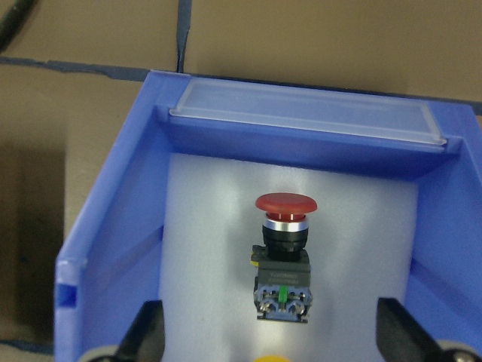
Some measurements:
**To center the gripper on the red-capped button at 285,207, go left or right?**
right

**Relative to the claw's center line in the wrist camera, how far up or down is the red-capped button at 285,207?**
3.8 centimeters up

**Suppose you drive the end effector forward by 10 centimeters. Would you still come up short of the red-capped button at 285,207? Yes or no?**
no

